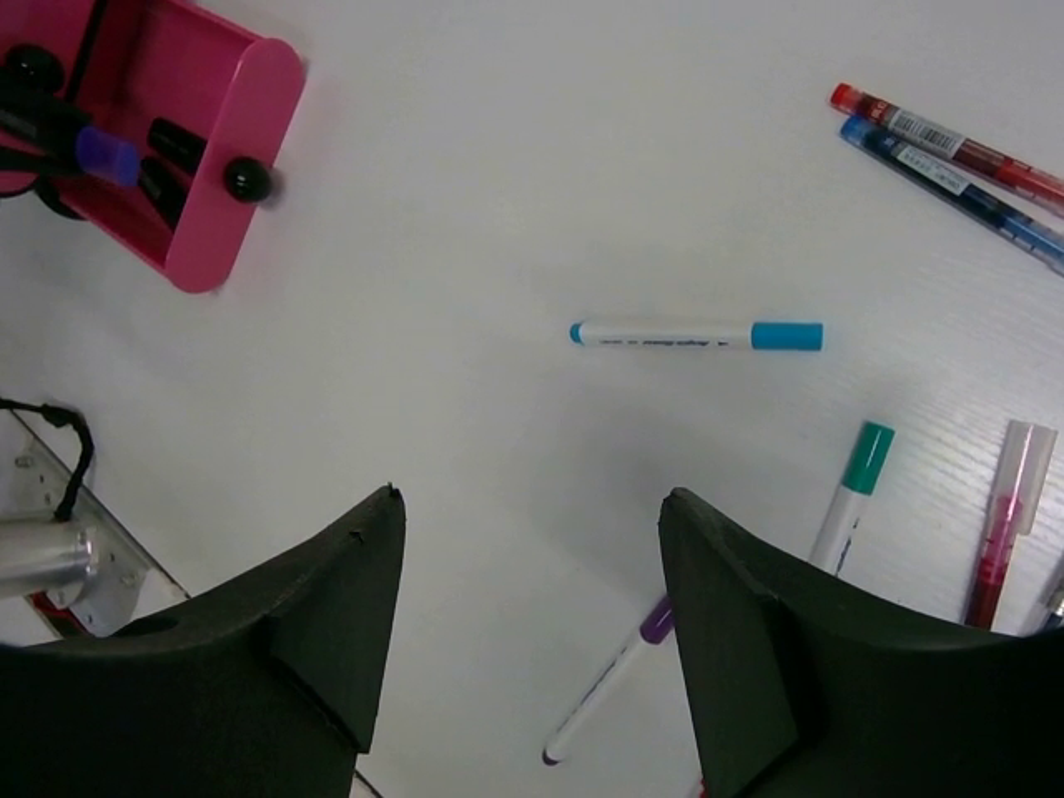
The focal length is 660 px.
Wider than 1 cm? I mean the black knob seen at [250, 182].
Yes
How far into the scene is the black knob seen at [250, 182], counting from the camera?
~42.4 cm
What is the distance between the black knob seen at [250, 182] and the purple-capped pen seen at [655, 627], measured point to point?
~36.9 cm
